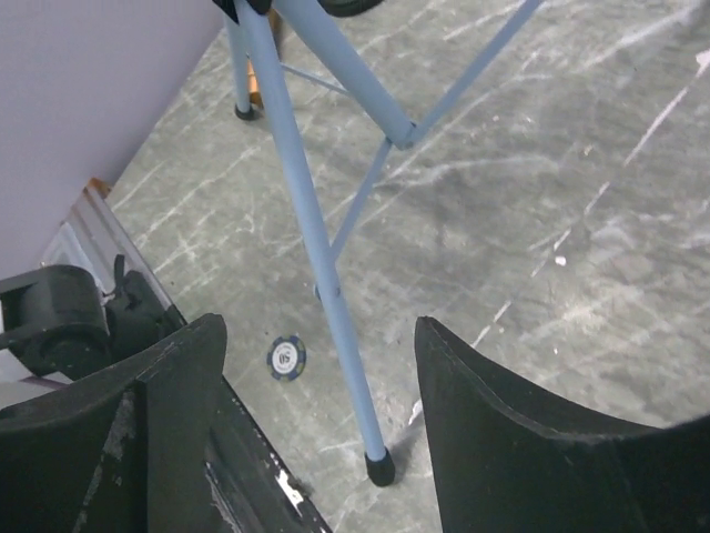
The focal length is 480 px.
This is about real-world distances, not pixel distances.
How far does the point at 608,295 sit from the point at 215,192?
1.287 ft

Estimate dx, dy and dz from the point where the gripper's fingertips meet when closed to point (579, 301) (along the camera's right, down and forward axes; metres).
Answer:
(0.157, 0.005, 0.168)

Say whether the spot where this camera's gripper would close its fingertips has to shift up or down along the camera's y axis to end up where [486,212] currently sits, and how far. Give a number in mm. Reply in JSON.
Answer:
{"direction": "up", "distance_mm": 58}

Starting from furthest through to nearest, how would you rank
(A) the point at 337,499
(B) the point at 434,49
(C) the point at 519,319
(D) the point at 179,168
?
1. (D) the point at 179,168
2. (B) the point at 434,49
3. (A) the point at 337,499
4. (C) the point at 519,319

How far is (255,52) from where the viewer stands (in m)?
0.214

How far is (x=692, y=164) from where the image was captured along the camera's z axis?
1.009 ft

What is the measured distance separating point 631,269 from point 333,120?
0.290 meters

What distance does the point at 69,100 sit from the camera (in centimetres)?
57.7

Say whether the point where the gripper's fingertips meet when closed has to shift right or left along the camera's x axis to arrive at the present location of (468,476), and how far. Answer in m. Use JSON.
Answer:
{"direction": "right", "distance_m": 0.032}

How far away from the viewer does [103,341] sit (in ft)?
1.320

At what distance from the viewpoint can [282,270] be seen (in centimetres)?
44.6

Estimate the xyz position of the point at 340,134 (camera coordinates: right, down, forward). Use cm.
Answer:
(-1.5, -12.5, 45.7)

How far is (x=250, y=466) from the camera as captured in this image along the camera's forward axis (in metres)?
0.402

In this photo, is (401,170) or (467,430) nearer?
(467,430)

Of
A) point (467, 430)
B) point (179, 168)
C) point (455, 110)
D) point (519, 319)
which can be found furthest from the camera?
point (179, 168)

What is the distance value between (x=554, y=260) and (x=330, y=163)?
221 millimetres

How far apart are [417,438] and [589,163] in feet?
0.742

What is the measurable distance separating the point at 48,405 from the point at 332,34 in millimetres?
235

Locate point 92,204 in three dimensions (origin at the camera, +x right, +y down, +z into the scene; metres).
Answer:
(-0.356, -0.084, 0.636)

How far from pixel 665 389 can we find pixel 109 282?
1.827ft

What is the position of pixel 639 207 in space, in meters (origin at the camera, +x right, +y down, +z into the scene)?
(0.183, -0.038, 0.315)

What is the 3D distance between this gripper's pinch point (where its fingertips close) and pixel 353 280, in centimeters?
25.7

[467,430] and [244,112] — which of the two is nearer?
[467,430]

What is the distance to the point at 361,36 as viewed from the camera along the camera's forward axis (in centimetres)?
48.1

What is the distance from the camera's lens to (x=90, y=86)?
583 mm

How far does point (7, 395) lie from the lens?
51.5cm

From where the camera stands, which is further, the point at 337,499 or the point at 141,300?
the point at 141,300
